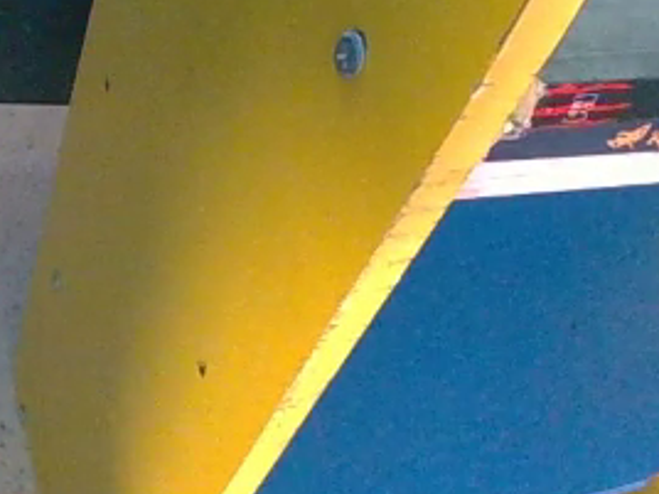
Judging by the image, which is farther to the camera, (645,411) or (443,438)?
(645,411)

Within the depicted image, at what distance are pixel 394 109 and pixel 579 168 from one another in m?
0.046

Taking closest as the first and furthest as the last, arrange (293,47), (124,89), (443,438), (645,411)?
(293,47)
(124,89)
(443,438)
(645,411)

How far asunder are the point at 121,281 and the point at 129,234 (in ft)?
0.076

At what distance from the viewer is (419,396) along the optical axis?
49.5 centimetres

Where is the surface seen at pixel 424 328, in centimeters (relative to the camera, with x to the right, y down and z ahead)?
(5.0, 4.3, 52.5)

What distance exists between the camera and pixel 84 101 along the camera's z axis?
40.0 cm

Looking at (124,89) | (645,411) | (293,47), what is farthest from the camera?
(645,411)

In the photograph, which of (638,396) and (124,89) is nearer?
(124,89)

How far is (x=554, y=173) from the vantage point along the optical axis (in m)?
0.212

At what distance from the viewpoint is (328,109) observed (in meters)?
0.224

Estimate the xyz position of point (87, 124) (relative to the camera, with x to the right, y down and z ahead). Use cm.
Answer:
(-10.3, -5.2, 39.9)

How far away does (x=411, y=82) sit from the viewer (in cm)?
19.4

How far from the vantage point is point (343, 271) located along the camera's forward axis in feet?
0.738

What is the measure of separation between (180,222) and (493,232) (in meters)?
0.316

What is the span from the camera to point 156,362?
346mm

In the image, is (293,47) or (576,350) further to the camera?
(576,350)

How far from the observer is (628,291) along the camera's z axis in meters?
0.603

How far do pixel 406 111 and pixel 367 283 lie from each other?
0.045 metres

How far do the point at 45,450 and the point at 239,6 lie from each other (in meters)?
0.334

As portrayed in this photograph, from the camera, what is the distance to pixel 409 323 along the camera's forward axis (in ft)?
1.717

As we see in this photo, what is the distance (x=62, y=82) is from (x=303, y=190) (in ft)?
1.712

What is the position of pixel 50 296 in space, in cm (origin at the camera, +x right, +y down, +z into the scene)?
(-14.1, 2.5, 48.0)
